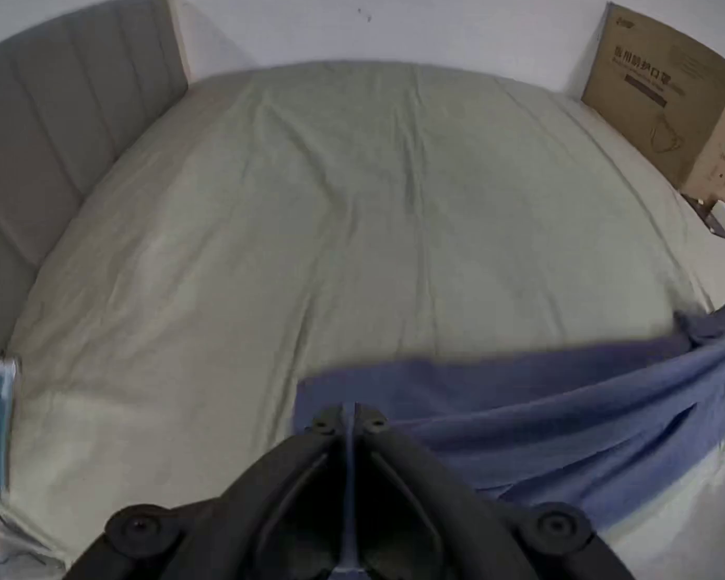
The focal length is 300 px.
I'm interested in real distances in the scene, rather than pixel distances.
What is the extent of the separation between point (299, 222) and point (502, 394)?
0.25 meters

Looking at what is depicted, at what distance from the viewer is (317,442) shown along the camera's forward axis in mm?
80

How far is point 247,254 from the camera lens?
10.96 inches

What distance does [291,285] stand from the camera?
260 mm

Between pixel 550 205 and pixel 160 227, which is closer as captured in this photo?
pixel 160 227

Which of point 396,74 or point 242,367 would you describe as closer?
point 242,367

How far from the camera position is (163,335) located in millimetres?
223

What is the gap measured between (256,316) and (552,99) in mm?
1078

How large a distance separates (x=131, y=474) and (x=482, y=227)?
41.2 cm

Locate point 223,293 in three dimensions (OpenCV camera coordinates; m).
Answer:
(-0.127, 0.003, 0.252)

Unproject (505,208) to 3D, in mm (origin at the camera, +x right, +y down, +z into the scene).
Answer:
(182, -102, 341)

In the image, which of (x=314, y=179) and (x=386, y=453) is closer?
(x=386, y=453)

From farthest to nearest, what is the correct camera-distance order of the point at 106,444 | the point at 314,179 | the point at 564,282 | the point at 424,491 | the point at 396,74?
the point at 396,74
the point at 314,179
the point at 564,282
the point at 106,444
the point at 424,491

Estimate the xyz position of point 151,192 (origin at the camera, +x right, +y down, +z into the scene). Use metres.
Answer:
(-0.303, -0.141, 0.342)

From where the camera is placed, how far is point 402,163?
38.3 cm

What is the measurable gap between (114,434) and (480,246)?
1.281ft

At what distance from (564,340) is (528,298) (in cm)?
5.4

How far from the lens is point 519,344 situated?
0.24 m

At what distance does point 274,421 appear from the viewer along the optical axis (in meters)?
0.19

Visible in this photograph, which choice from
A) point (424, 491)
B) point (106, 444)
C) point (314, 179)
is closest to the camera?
point (424, 491)

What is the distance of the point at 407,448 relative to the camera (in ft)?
0.25

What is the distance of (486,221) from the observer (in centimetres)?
32.3

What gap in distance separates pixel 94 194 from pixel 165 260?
296 mm
